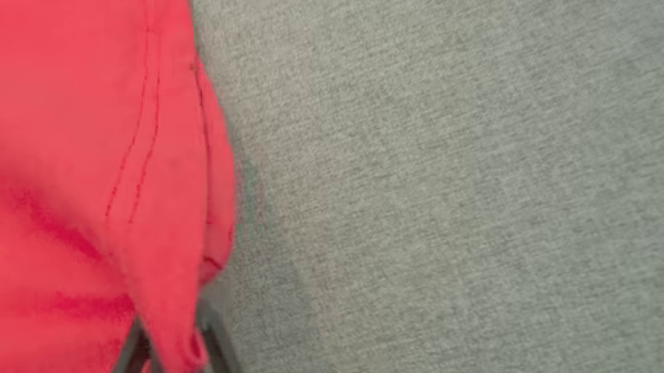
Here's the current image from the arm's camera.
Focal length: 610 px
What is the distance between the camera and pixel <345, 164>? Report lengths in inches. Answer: The depth is 7.7 inches.
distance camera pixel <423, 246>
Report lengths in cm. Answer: Depth: 18.0 centimetres.
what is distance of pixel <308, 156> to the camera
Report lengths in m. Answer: Roughly 0.197 metres from the viewpoint.
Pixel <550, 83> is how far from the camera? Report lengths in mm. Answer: About 201 millimetres.
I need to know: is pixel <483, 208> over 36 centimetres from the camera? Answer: nope
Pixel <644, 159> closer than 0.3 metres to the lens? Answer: yep
